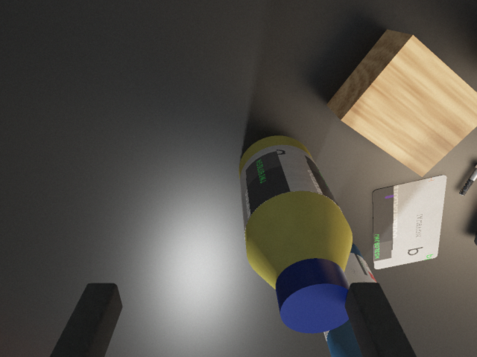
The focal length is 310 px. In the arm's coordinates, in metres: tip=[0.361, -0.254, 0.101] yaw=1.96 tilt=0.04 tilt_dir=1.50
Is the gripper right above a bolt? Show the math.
Bolt: pixel (469, 181)
Going straight down, the gripper lands at: (228, 158)
Gap right in the image ≈ 0.176 m
Gap up in the image ≈ -0.018 m
Image right, in the arm's axes = (cos(yaw), sin(yaw)) = (cos(1.96), sin(1.96)) = (-0.379, 0.925)
Image up, in the arm's axes = (-sin(yaw), cos(yaw)) = (-0.925, -0.379)
Move = gap right · image right + gap up · image up = 0.176 · (-0.379, 0.925) + (-0.018) · (-0.925, -0.379) = (-0.050, 0.170) m
Target = tip + move = (0.361, -0.254) + (-0.050, 0.170) = (0.311, -0.084) m
Length of the move = √((-0.050)² + 0.170²) = 0.177 m
Lined up (within 0.02 m)? 0.177 ≥ 0.02, so no
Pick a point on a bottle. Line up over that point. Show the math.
Bottle: pixel (295, 233)
Going straight down, the gripper lands at: (228, 158)
Gap right in the image ≈ 0.027 m
Gap up in the image ≈ 0.010 m, after correcting for the viewing angle (in raw pixels, the point is below the landing spot)
Image right, in the arm's axes = (cos(yaw), sin(yaw)) = (cos(1.96), sin(1.96)) = (-0.379, 0.925)
Image up, in the arm's axes = (-sin(yaw), cos(yaw)) = (-0.925, -0.379)
Move = gap right · image right + gap up · image up = 0.027 · (-0.379, 0.925) + 0.010 · (-0.925, -0.379) = (-0.019, 0.021) m
Target = tip + move = (0.361, -0.254) + (-0.019, 0.021) = (0.342, -0.233) m
Length of the move = √((-0.019)² + 0.021²) = 0.028 m
Lined up before the move (within 0.02 m)? 0.028 ≥ 0.02, so no
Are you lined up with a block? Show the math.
Block: pixel (407, 102)
Going straight down, the gripper lands at: (228, 158)
Gap right in the image ≈ 0.097 m
Gap up in the image ≈ 0.048 m
Image right, in the arm's axes = (cos(yaw), sin(yaw)) = (cos(1.96), sin(1.96)) = (-0.379, 0.925)
Image up, in the arm's axes = (-sin(yaw), cos(yaw)) = (-0.925, -0.379)
Move = gap right · image right + gap up · image up = 0.097 · (-0.379, 0.925) + 0.048 · (-0.925, -0.379) = (-0.081, 0.072) m
Target = tip + move = (0.361, -0.254) + (-0.081, 0.072) = (0.280, -0.182) m
Length of the move = √((-0.081)² + 0.072²) = 0.108 m
Lined up (within 0.02 m)? 0.108 ≥ 0.02, so no
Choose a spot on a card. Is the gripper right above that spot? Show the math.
Card: pixel (408, 221)
Going straight down, the gripper lands at: (228, 158)
Gap right in the image ≈ 0.142 m
Gap up in the image ≈ -0.056 m
Image right, in the arm's axes = (cos(yaw), sin(yaw)) = (cos(1.96), sin(1.96)) = (-0.379, 0.925)
Image up, in the arm's axes = (-sin(yaw), cos(yaw)) = (-0.925, -0.379)
Move = gap right · image right + gap up · image up = 0.142 · (-0.379, 0.925) + (-0.056) · (-0.925, -0.379) = (-0.002, 0.153) m
Target = tip + move = (0.361, -0.254) + (-0.002, 0.153) = (0.359, -0.101) m
Length of the move = √((-0.002)² + 0.153²) = 0.153 m
Lined up (within 0.02 m)? 0.153 ≥ 0.02, so no
